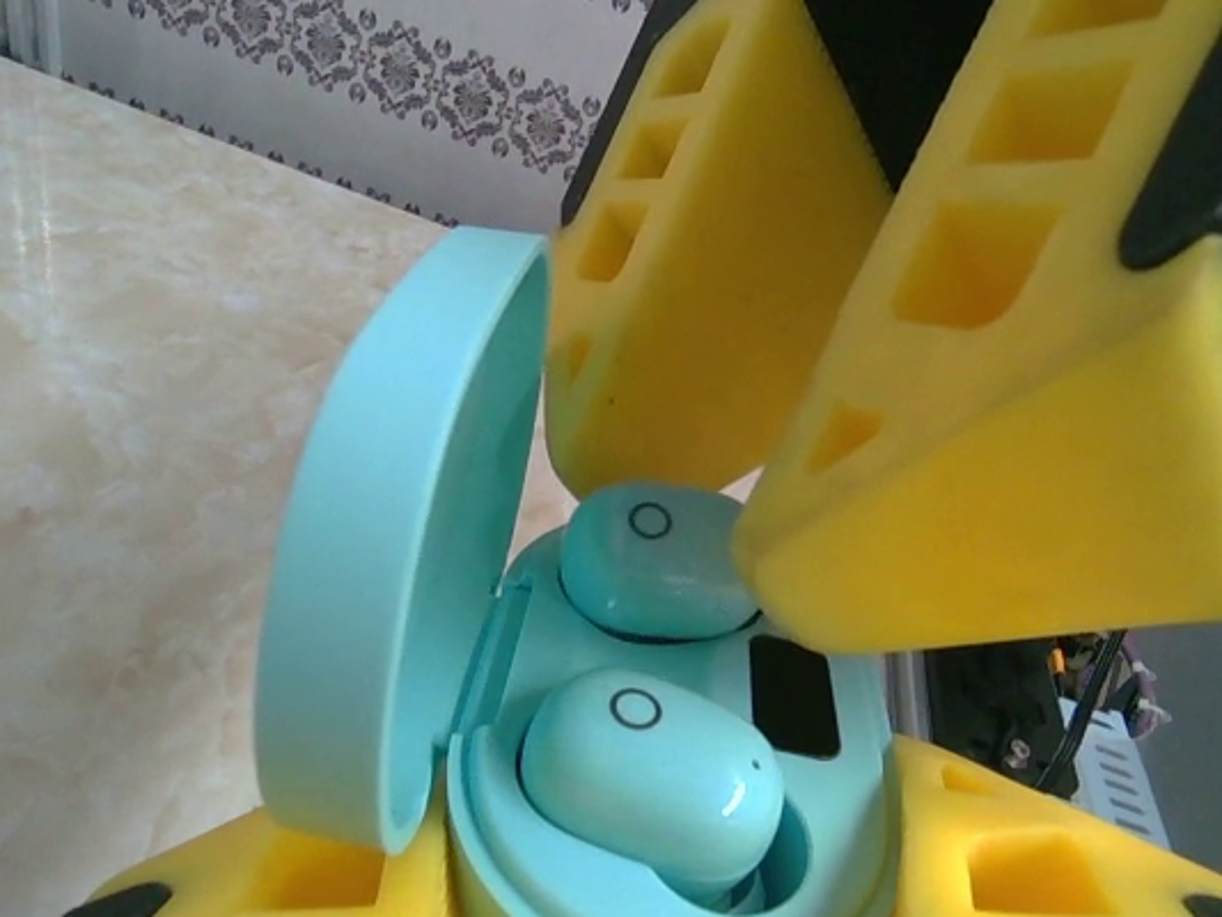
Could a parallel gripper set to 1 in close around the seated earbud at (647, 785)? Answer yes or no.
Yes.

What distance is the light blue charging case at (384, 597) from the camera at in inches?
Approximately 2.2 in.

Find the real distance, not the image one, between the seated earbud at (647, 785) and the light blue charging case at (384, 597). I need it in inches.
Approximately 1.0 in.

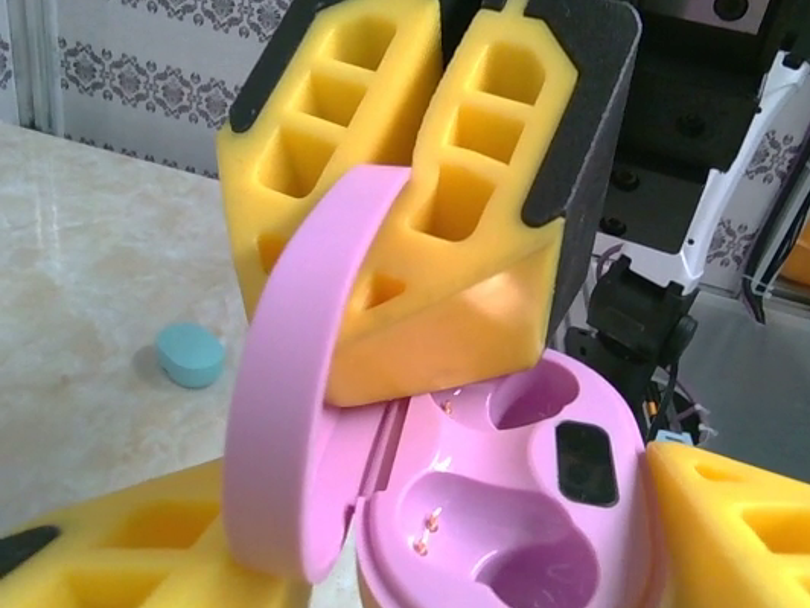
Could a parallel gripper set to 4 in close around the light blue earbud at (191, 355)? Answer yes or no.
Yes.

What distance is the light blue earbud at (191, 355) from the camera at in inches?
Approximately 18.1 in.

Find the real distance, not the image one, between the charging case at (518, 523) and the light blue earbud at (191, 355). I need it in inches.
Approximately 17.5 in.

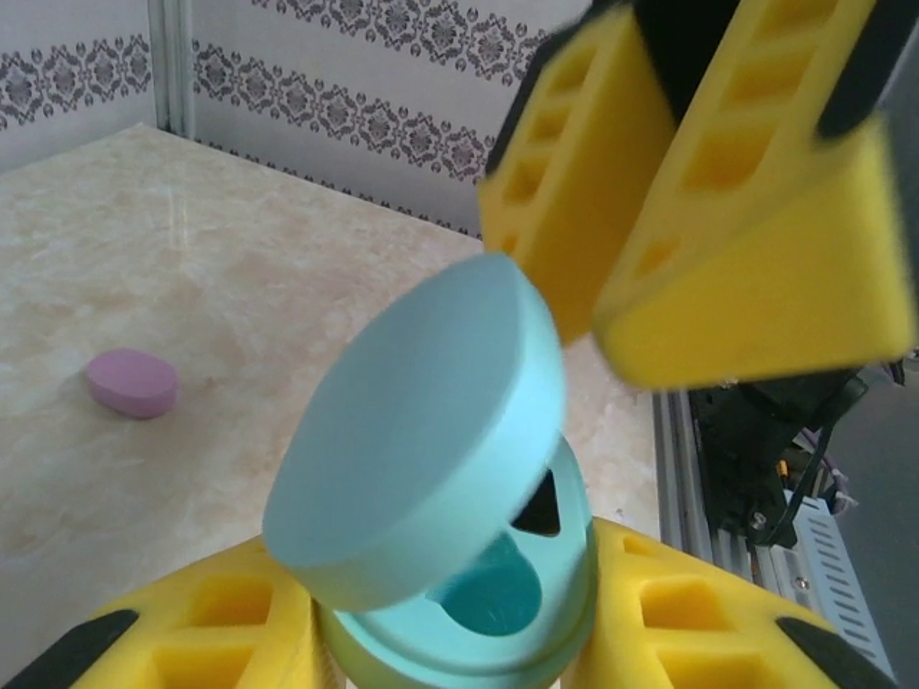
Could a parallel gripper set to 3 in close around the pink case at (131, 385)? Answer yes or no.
Yes.

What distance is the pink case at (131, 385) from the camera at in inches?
Approximately 14.9 in.

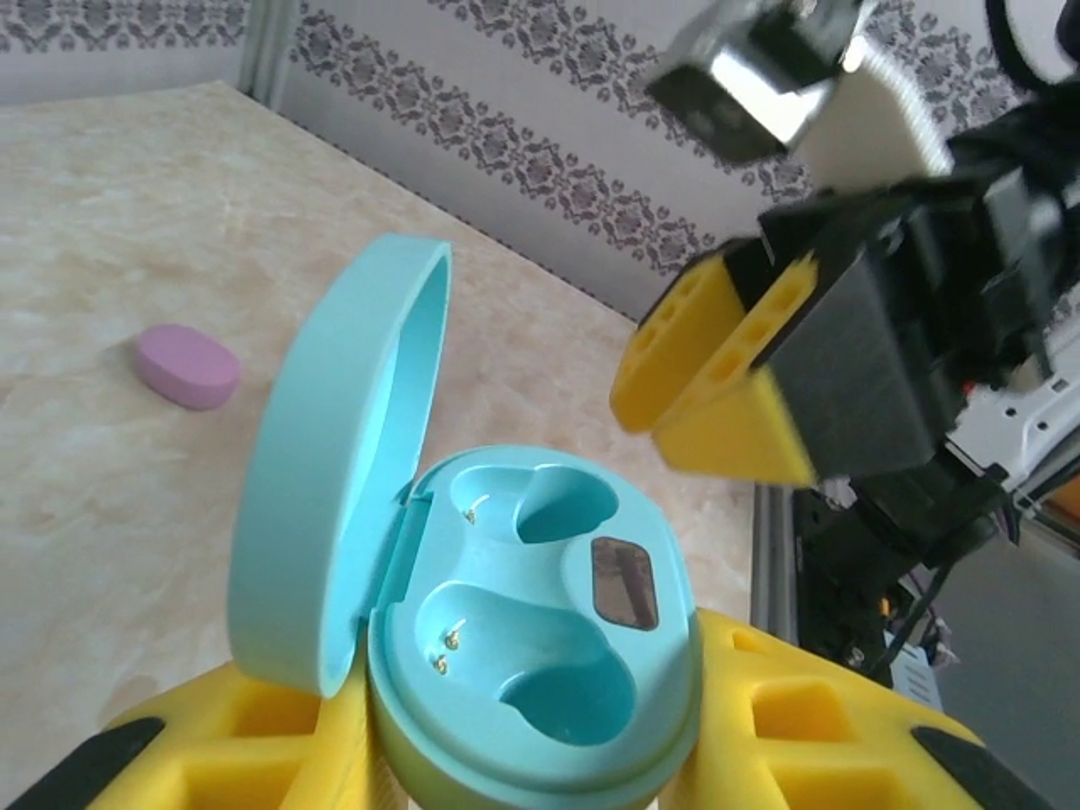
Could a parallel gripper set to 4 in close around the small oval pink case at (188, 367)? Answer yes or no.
Yes.

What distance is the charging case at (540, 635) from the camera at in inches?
Approximately 3.0 in.

